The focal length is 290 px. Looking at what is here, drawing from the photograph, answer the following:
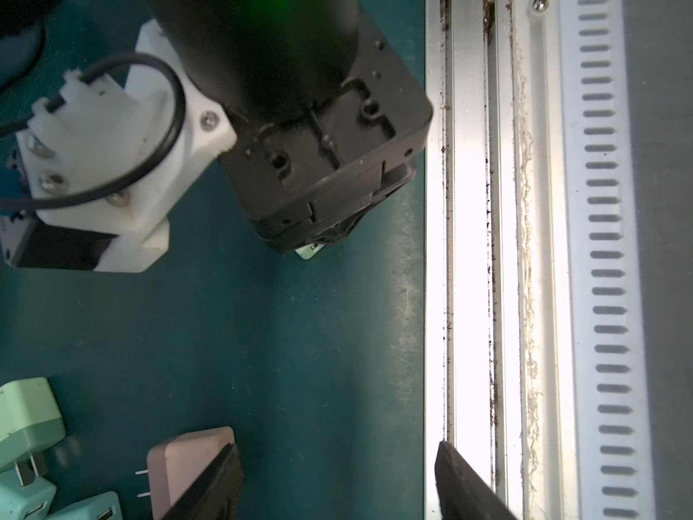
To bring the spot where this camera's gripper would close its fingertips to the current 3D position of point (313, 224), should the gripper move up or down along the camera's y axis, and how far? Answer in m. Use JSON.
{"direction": "up", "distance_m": 0.068}

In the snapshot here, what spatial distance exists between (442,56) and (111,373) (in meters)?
0.317

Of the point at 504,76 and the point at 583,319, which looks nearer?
the point at 583,319

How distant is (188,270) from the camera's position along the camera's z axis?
0.206 m

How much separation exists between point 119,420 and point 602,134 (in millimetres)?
373

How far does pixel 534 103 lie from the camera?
0.204 m

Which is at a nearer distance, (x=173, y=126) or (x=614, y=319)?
(x=173, y=126)

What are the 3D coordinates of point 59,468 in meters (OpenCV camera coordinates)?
(-0.204, 0.138, 0.191)

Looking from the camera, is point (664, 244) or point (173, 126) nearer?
point (173, 126)

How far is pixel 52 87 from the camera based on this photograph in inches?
9.30

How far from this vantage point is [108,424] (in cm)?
19.3

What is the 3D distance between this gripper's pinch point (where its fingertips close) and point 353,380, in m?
0.098

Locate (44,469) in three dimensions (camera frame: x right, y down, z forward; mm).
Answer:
(-204, 132, 181)

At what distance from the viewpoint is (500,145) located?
203 millimetres

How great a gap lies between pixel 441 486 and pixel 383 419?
0.109 metres

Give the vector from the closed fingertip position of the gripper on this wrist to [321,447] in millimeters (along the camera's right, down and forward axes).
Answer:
(-14, 58, 91)

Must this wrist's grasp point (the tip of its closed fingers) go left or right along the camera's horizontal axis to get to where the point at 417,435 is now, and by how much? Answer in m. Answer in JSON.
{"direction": "right", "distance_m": 0.048}

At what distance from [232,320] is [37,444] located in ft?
0.454

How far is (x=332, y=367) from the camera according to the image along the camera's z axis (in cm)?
19.0

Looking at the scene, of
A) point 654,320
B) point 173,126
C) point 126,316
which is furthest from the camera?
point 126,316

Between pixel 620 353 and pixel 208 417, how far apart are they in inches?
10.40

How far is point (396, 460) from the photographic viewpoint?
179mm

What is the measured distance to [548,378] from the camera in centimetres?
17.9

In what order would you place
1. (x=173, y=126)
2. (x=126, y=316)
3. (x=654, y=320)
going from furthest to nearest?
(x=126, y=316) → (x=654, y=320) → (x=173, y=126)

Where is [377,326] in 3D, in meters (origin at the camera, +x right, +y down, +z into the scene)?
(0.021, 0.042, 0.192)

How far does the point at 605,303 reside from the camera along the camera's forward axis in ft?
0.598

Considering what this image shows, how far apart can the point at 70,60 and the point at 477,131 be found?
1.059 feet
